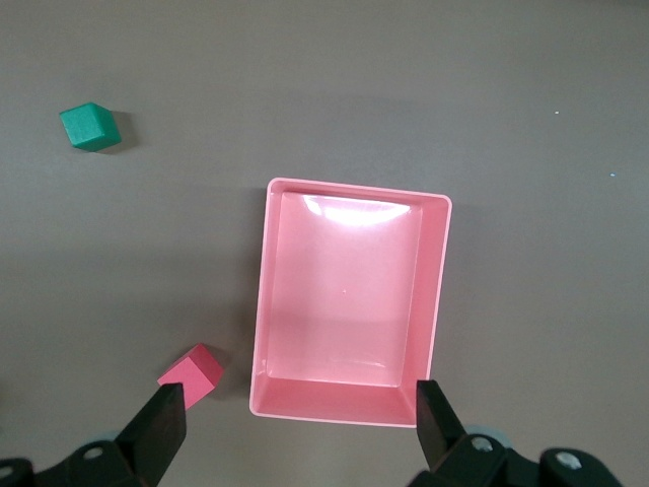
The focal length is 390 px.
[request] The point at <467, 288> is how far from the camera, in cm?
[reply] 61.9 cm
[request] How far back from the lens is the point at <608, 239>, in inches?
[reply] 24.3 in
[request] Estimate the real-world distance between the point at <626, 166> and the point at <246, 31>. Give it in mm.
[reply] 616 mm
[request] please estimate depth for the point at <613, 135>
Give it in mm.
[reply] 601 mm
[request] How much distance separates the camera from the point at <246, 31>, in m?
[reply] 0.573 m
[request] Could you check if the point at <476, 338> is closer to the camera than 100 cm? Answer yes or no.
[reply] Yes
